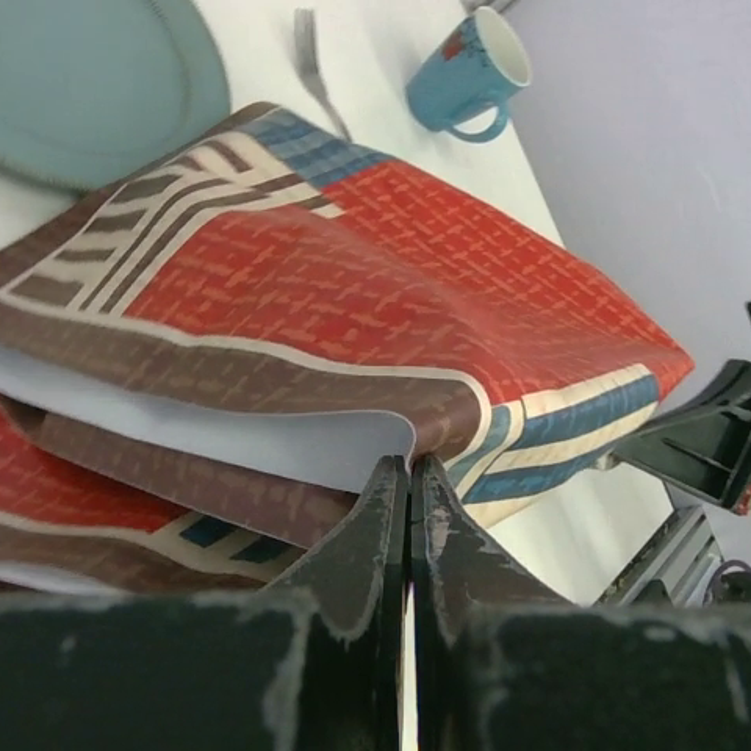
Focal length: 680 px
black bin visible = no
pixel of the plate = 28,80
